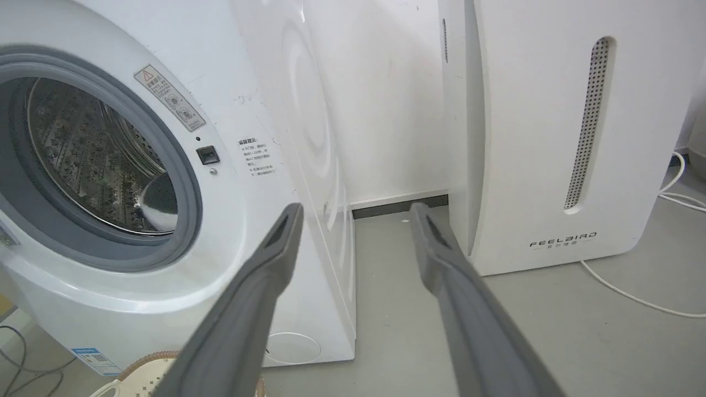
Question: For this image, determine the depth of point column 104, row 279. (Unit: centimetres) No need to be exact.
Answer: about 46 centimetres

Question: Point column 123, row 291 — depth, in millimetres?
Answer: about 472 millimetres

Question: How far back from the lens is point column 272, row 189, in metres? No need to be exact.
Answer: about 0.34 metres

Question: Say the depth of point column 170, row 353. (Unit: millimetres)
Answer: about 495 millimetres

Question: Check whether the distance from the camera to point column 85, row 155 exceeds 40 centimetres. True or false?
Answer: true

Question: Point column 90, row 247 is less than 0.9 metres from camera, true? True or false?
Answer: true

